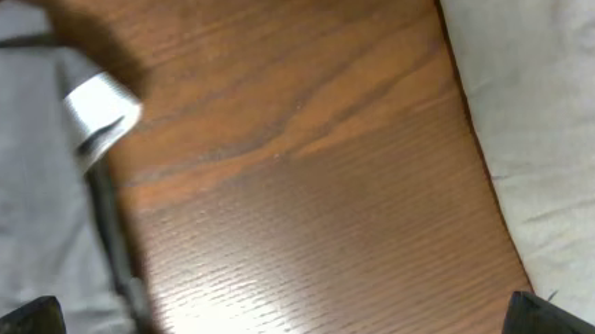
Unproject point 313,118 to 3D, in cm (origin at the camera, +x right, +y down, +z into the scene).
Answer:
(0.9, -2.8, 26.1)

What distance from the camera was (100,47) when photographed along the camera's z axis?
0.246m

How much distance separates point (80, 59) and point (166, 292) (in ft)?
0.469

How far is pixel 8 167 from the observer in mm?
247

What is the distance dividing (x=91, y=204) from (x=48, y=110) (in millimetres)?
58

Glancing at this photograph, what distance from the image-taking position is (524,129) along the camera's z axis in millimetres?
248

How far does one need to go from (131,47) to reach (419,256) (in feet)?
0.689

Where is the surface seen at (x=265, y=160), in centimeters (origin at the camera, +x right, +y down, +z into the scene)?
(-1.9, -0.4, 26.1)

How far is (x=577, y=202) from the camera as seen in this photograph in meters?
0.256

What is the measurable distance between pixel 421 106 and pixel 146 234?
17.9cm

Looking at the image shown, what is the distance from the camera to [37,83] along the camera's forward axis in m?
0.244

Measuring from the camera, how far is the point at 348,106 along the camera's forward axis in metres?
0.262

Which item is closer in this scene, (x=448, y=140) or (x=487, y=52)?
(x=487, y=52)

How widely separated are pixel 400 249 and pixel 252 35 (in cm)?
15.5

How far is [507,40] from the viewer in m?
0.238

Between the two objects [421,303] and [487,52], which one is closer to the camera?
[487,52]

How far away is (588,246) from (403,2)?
178 millimetres

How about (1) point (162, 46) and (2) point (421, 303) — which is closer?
(1) point (162, 46)

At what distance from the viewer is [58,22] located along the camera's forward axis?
0.243 metres

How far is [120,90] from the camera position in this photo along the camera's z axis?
24.3 centimetres

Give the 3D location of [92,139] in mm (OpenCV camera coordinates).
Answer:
(-117, -16, 250)
